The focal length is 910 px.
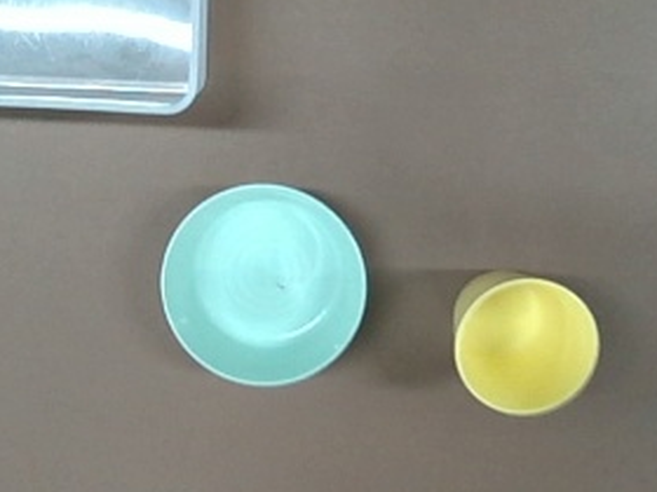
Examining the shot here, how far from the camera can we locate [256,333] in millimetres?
570

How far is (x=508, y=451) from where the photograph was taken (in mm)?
585

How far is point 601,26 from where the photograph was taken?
54.7 centimetres

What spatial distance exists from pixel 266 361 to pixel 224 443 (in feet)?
0.241

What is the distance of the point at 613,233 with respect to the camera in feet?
1.852

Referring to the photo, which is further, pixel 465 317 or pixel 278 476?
pixel 278 476

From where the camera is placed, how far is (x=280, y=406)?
1.910ft

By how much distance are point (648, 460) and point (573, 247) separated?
0.495ft

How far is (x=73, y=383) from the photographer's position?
22.84 inches

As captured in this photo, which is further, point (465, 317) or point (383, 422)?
point (383, 422)

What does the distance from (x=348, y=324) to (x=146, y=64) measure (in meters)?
0.198

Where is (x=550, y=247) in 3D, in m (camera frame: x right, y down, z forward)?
(0.137, 0.001, 0.566)

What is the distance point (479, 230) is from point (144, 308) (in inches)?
8.49

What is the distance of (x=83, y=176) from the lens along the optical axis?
562 millimetres

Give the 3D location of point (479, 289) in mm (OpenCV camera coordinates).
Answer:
(86, 25, 519)

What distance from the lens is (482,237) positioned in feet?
1.857

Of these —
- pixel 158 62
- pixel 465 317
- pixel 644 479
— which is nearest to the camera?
pixel 465 317

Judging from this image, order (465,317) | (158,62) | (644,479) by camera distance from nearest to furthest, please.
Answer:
(465,317) → (158,62) → (644,479)

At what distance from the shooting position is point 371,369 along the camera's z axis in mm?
579

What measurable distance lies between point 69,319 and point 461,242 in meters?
0.252

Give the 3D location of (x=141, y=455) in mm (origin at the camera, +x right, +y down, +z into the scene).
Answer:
(-122, 137, 587)

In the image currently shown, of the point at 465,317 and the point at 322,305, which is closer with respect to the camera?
the point at 465,317

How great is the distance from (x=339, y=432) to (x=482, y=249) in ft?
0.488
